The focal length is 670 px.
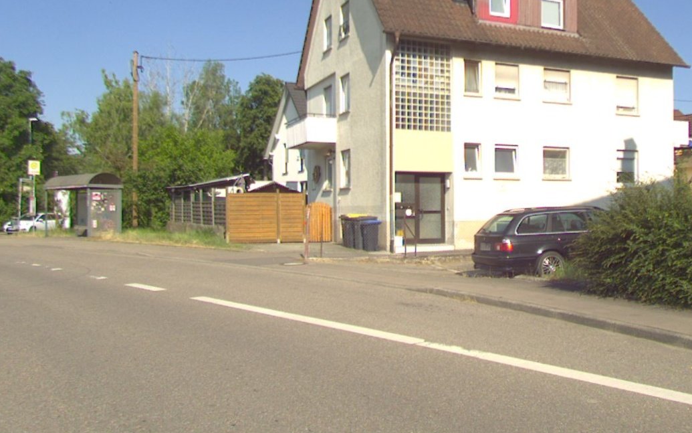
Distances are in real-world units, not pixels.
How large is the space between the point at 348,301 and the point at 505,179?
1370cm

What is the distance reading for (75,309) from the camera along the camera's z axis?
33.1 feet

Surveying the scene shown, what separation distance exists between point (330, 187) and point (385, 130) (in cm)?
608

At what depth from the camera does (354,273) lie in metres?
13.4

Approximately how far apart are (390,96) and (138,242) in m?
10.7

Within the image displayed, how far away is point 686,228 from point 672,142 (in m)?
18.4

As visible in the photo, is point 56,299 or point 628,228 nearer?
point 628,228

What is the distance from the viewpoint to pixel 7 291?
12.4m

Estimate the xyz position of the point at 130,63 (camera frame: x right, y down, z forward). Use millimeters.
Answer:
(-11110, -7783, 36192)

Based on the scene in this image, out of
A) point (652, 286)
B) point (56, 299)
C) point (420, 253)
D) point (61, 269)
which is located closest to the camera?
point (652, 286)

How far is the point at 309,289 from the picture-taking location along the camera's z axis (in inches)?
453

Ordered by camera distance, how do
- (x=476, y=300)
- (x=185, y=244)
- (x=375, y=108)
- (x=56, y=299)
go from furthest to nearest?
(x=185, y=244), (x=375, y=108), (x=56, y=299), (x=476, y=300)

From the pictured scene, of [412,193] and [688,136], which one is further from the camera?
[688,136]

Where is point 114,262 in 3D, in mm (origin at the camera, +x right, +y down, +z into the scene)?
(-5861, 1123, 17889)

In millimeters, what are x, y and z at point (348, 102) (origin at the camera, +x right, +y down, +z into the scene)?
(119, -4035, 24488)

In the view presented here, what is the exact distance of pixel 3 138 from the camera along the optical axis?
166 ft

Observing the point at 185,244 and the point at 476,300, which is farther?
the point at 185,244

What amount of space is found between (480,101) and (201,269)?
1103cm

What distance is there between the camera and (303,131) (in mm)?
25356

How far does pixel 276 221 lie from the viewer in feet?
84.1

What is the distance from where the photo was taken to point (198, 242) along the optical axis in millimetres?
23210

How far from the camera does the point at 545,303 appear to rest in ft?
28.4

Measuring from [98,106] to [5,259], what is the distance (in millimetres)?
59378
